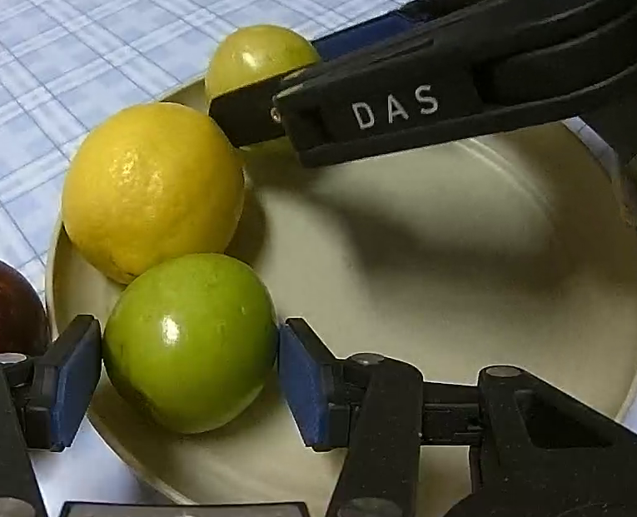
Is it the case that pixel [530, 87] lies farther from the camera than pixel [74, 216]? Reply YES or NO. NO
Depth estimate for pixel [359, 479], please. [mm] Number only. 73
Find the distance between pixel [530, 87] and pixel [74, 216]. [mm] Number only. 126
